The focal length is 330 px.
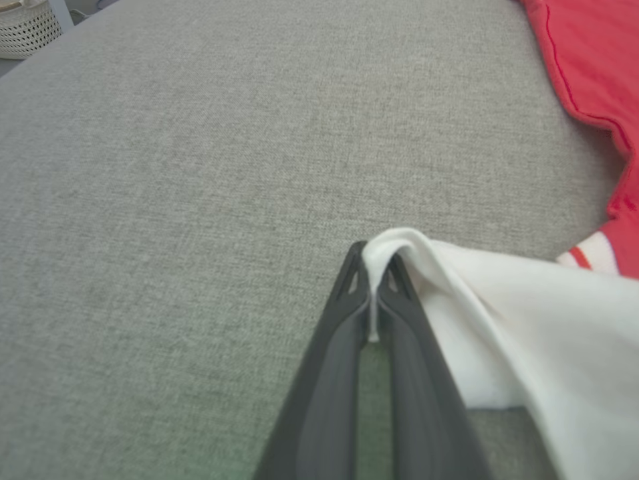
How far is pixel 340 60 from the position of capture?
179mm

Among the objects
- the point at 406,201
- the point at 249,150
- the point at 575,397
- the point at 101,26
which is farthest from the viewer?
the point at 101,26

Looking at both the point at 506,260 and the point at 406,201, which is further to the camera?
the point at 406,201

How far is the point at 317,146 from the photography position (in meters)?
0.144

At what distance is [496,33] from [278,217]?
0.180m

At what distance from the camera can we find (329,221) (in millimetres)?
123

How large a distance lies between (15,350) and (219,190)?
8.6 centimetres

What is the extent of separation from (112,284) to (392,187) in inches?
4.25

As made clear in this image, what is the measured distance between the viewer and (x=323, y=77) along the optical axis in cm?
17.1

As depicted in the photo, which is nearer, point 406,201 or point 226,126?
point 406,201

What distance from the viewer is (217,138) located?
0.154 meters

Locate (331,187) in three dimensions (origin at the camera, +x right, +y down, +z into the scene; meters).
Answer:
(0.005, -0.021, 0.131)

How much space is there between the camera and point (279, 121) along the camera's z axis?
156 millimetres

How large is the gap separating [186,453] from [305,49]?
0.198 meters

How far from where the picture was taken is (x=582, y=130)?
0.131m

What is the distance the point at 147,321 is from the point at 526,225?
0.447ft

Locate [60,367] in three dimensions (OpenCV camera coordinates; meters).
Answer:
(-0.082, 0.041, 0.111)

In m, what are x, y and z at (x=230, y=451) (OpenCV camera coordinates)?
(-0.024, 0.059, 0.094)

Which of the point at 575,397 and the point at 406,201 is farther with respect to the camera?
the point at 406,201

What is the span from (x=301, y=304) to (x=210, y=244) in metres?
0.042

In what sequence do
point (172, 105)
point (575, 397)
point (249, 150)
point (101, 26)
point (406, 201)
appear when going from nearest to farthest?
point (575, 397) → point (406, 201) → point (249, 150) → point (172, 105) → point (101, 26)

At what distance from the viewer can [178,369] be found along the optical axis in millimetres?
106

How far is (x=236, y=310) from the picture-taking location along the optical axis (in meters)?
0.112
